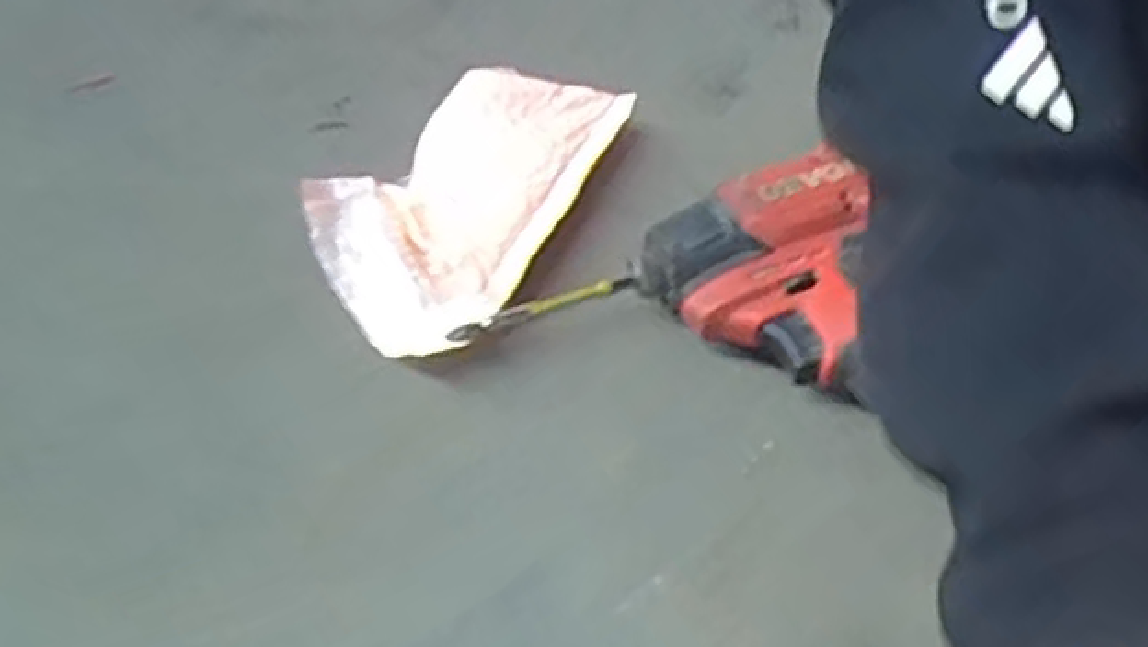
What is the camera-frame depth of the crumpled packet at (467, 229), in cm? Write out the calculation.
Edge pixels: (335, 295), (636, 95)
Real size across the view ≈ 17.4 cm
Apparent size = √((636 − 335)² + (295 − 95)²) = 361 px
Focal length ≈ 1100 px
Depth = focal length × real size / apparent size = 1100 × 17.4 / 361 = 53.0 cm
